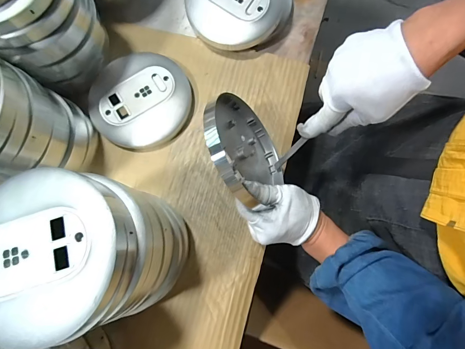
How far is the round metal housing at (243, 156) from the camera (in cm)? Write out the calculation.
Opposite edges: (206, 107), (257, 204)
Actual size ≈ 12.9 cm
Size in the image = sqrt((257 - 206)^2 + (204 - 107)^2) = 110 px
Focal length ≈ 290 px
Distance = focal length * actual size / size in the image = 290 * 12.9 / 110 = 34.0 cm
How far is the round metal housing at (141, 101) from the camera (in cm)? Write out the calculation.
Opposite edges: (88, 101), (193, 101)
Actual size ≈ 14.3 cm
Size in the image = 193 - 88 = 105 px
Distance = focal length * actual size / size in the image = 290 * 14.3 / 105 = 39.5 cm
